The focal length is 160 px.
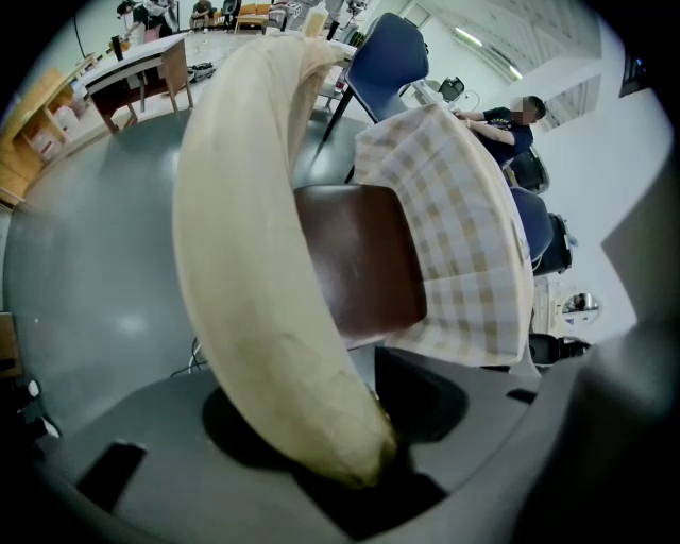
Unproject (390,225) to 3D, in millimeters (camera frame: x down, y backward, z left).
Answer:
(-117, -385, -135)

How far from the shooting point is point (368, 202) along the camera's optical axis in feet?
1.226

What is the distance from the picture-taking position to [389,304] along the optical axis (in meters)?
0.365

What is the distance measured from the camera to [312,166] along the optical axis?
0.811m

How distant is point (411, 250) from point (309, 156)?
0.823 m

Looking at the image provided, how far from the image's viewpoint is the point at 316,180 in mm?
805

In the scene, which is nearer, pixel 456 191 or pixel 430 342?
pixel 456 191

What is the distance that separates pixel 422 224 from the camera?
372 mm

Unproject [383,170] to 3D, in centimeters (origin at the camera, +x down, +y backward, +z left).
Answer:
(-29.8, -41.3, -13.5)

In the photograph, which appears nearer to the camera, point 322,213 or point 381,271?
point 322,213

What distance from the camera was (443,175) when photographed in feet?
0.933

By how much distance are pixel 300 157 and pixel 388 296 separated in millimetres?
894

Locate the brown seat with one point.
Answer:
[361, 261]

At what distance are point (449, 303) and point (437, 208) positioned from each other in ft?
0.760

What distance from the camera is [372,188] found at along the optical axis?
15.35 inches

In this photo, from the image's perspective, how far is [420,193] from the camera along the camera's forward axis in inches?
13.81

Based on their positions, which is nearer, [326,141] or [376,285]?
[376,285]

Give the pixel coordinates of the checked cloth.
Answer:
(457, 243)
